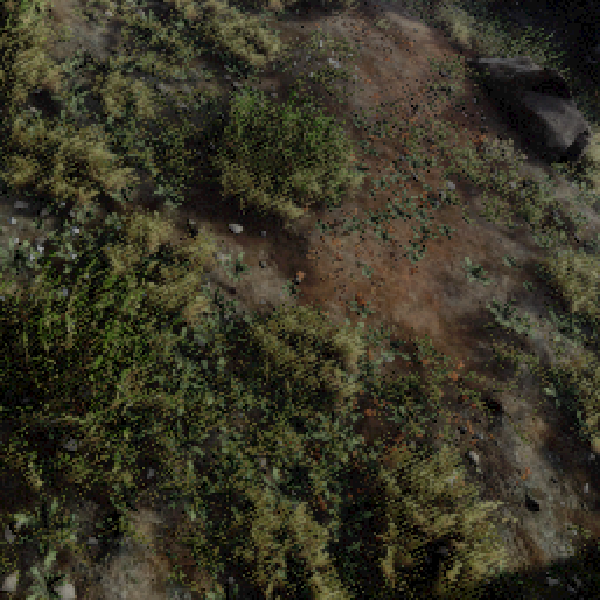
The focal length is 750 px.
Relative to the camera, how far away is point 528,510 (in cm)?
597

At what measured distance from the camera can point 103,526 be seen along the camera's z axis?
465 cm

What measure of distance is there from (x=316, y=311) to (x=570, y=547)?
7.98ft

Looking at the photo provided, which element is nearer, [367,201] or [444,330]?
[444,330]

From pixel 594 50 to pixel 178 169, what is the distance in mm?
9538

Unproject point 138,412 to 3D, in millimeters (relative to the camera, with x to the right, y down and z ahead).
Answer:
(-1130, 745, 5133)

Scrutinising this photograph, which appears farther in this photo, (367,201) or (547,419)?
(367,201)

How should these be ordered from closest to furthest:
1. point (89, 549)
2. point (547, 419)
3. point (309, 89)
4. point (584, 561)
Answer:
point (89, 549)
point (584, 561)
point (547, 419)
point (309, 89)

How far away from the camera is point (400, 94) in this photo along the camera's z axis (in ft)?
28.8

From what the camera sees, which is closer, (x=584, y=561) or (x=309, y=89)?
(x=584, y=561)

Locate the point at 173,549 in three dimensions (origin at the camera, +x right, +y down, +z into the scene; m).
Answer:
(-0.81, 1.51, 4.75)

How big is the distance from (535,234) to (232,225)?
325 centimetres

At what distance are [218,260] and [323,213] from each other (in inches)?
55.7

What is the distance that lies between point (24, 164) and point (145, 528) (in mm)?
3034

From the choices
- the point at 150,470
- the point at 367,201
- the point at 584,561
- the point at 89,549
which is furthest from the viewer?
the point at 367,201

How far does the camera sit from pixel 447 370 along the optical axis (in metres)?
6.52

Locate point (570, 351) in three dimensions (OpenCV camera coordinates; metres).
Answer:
(2.33, 0.40, 7.18)

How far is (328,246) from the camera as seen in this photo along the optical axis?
22.5 feet

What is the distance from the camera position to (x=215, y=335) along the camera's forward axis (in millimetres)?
5804

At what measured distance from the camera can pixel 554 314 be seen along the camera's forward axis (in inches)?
287

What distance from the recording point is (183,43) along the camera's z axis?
8107 mm

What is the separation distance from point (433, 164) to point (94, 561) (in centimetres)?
544

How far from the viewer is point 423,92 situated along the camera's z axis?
9.03m
